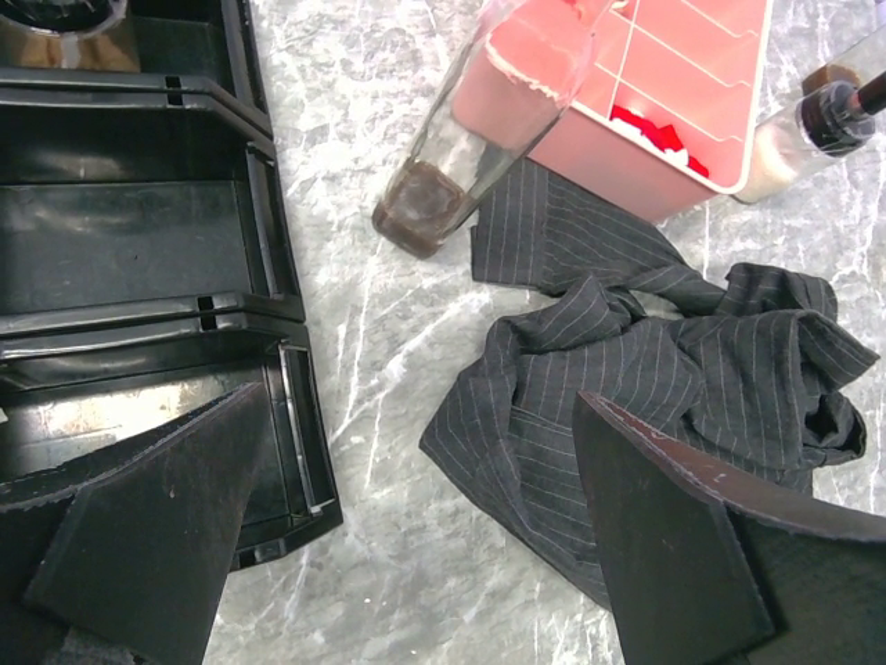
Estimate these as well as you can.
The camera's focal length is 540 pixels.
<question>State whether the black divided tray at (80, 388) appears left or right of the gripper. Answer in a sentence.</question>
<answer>For alignment with the black divided tray at (80, 388), the direction of travel is left.</answer>
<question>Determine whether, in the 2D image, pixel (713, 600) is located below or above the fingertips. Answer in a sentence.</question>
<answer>In the 2D image, pixel (713, 600) is below the fingertips.</answer>
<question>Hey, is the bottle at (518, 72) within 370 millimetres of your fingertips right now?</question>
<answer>yes</answer>
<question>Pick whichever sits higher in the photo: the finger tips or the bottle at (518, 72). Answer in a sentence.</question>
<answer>In the photo, the bottle at (518, 72) appears higher than the finger tips.</answer>
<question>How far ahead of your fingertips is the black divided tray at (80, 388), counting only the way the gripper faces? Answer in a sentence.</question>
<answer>Along where the gripper points, the separation between its tips and the black divided tray at (80, 388) is 86 millimetres.</answer>
